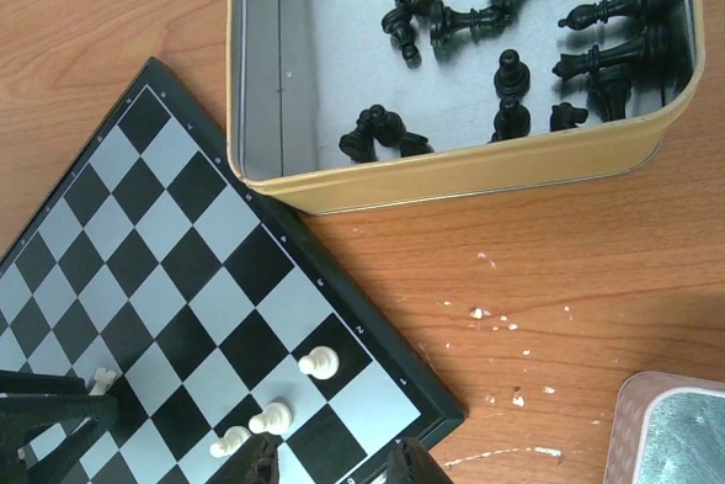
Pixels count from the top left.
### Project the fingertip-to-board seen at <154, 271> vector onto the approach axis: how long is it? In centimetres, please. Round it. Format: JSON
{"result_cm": 19}

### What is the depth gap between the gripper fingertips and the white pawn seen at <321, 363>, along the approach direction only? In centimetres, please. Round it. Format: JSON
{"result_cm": 12}

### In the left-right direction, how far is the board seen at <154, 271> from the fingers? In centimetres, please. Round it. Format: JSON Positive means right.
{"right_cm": -11}

